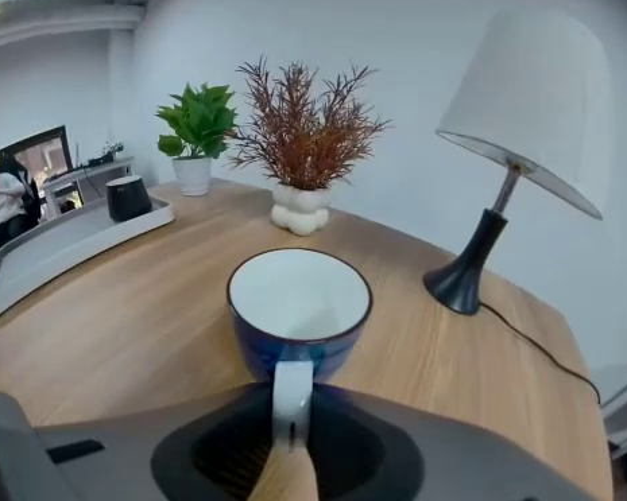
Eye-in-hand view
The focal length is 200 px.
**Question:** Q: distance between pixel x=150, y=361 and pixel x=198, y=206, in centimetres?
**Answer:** 38.3 centimeters

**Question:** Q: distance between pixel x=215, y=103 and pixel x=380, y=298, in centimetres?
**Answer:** 56.9 centimeters

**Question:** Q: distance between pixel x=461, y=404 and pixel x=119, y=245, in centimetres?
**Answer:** 50.5 centimeters

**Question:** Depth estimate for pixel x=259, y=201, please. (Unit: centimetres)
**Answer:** 49.5 centimeters

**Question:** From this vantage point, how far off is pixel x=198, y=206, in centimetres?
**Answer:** 42.8 centimeters

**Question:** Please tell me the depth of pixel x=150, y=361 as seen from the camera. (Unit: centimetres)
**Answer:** 12.4 centimeters

